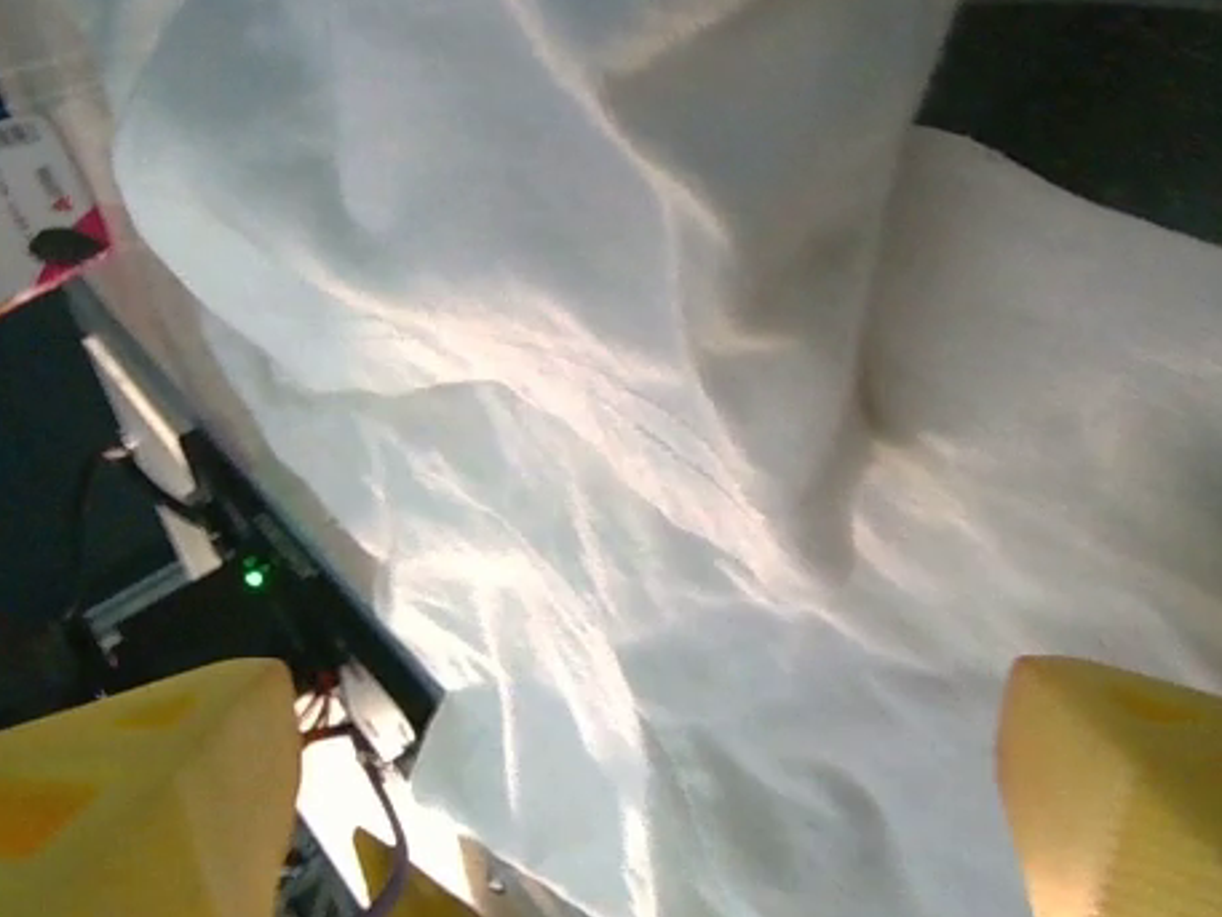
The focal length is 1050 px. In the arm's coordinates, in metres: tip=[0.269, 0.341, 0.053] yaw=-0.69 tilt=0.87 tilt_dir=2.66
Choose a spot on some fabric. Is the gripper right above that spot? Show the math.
Fabric: pixel (739, 413)
Spot straight below the gripper: (930, 495)
Error right in the picture ≈ -0.012 m
Error up in the picture ≈ 0.015 m
Picture right, in the arm's axes = (cos(yaw), sin(yaw)) = (cos(-0.69), sin(-0.69)) = (0.771, -0.637)
Picture up, in the arm's axes = (-sin(yaw), cos(yaw)) = (0.637, 0.771)
Move = error right * picture right + error up * picture up = -0.012 * (0.771, -0.637) + 0.015 * (0.637, 0.771) = (0.000, 0.019) m
Goal = tip + move = (0.269, 0.341) + (0.000, 0.019) = (0.269, 0.360) m
Distance to move = sqrt(0.000^2 + 0.019^2) = 0.019 m
Lined up (within 0.02 m)? 0.019 < 0.02, so yes
